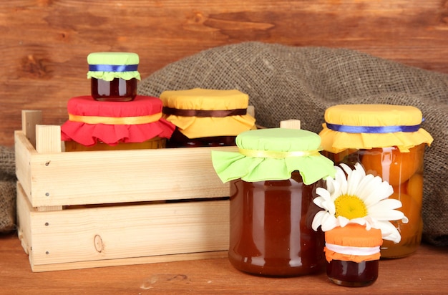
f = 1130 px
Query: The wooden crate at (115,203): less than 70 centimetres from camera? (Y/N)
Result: N
